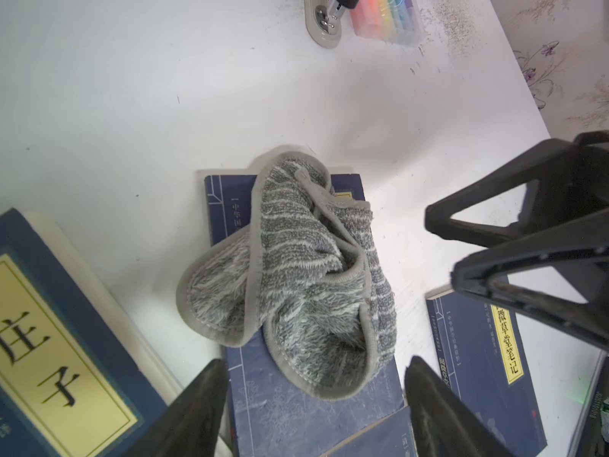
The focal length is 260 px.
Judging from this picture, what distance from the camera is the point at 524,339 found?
0.995 feet

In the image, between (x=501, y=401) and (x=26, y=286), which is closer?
(x=26, y=286)

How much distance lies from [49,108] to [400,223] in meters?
0.264

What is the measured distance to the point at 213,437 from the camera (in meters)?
0.086

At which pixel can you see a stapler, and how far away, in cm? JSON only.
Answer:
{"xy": [323, 19], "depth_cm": 24.0}

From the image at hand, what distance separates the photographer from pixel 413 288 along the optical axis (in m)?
0.242

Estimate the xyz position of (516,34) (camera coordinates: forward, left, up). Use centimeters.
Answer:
(48.5, -43.0, 36.7)

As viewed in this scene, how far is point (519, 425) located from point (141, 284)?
1.239 feet

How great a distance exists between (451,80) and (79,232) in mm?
420

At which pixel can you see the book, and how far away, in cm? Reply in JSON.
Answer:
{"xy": [293, 408], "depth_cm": 17.5}

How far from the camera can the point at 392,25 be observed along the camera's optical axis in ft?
0.900

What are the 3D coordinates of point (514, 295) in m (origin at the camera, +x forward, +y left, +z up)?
(0.108, -0.094, -0.028)

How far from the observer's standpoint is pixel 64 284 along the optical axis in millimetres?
126

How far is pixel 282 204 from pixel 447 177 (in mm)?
230

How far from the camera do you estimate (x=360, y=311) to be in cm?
15.7

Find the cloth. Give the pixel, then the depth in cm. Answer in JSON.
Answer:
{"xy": [301, 277], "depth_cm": 14.5}

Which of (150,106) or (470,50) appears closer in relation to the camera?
(150,106)

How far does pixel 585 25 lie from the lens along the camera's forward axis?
1.362ft

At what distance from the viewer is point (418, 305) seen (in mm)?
241

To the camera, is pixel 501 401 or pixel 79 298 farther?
pixel 501 401
